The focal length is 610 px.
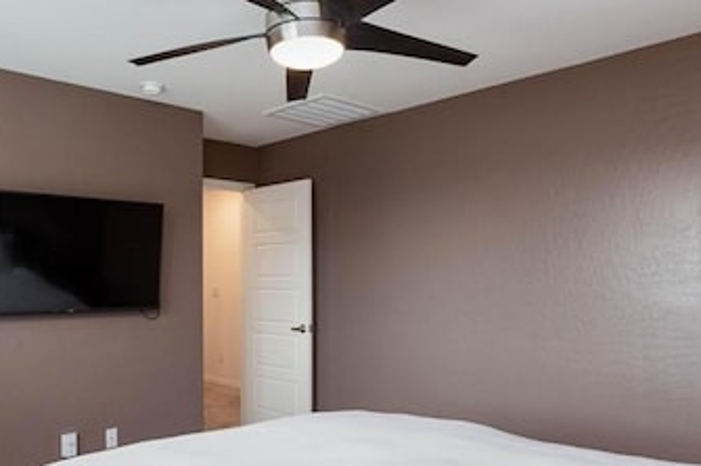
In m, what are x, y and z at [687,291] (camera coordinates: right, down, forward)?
(1.59, 0.30, 3.14)

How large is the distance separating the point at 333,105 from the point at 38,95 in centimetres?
180

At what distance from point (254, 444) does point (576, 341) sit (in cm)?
213

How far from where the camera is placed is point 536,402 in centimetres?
355

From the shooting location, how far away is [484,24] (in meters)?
2.96

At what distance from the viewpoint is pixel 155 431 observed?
3702mm

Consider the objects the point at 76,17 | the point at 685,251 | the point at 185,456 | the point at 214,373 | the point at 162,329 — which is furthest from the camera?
the point at 214,373

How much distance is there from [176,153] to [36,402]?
180 centimetres

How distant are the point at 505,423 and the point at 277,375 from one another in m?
1.81

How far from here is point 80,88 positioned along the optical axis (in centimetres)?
352

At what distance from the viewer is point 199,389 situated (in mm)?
3955

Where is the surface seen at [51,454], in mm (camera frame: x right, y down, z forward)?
(-1707, 1264, 3192)

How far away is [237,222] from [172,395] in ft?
12.2

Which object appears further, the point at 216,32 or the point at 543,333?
the point at 543,333

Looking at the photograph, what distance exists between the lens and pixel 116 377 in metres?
3.56

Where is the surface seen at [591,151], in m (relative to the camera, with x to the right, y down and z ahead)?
(1.26, -0.42, 3.49)

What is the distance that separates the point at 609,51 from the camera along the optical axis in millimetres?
3380

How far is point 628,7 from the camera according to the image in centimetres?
288

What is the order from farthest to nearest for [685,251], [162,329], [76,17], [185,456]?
[162,329] → [685,251] → [76,17] → [185,456]

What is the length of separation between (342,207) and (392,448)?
2781 mm

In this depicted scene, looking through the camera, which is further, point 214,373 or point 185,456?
point 214,373

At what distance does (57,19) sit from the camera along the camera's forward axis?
8.67 feet

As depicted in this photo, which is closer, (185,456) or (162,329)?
(185,456)
